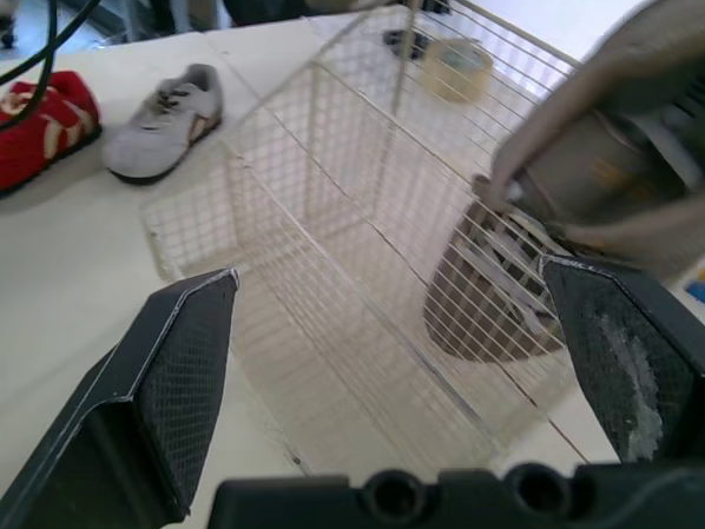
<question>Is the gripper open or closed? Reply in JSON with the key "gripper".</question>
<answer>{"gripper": "open"}</answer>
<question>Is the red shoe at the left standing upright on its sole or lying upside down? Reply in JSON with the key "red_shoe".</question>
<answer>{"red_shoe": "upright"}</answer>
<question>which one is more distant pixel (652, 394) or pixel (91, 161)</question>
<answer>pixel (91, 161)</answer>
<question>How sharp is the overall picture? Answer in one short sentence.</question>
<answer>The picture is somewhat soft and blurry.</answer>
